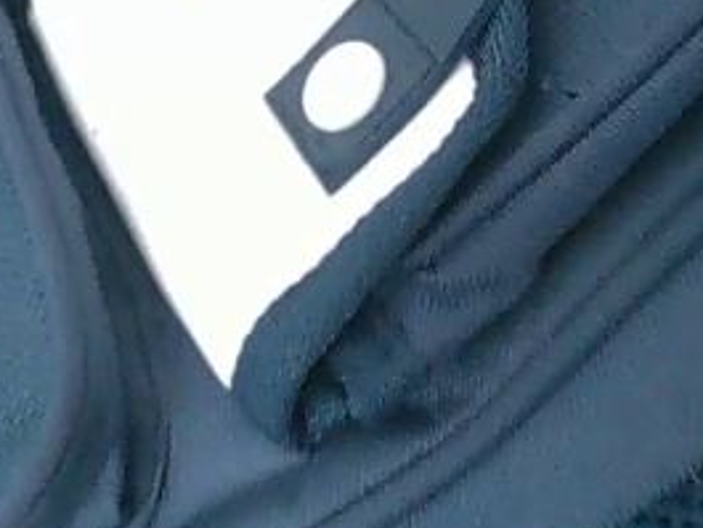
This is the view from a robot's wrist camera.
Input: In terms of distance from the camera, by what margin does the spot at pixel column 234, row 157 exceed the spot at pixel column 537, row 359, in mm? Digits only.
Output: 32
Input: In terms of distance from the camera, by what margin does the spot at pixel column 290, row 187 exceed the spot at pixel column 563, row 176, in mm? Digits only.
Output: 23
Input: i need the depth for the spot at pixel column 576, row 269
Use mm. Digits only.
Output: 132
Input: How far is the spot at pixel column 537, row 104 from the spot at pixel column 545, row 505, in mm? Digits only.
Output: 51
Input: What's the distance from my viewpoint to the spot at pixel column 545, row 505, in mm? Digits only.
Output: 133
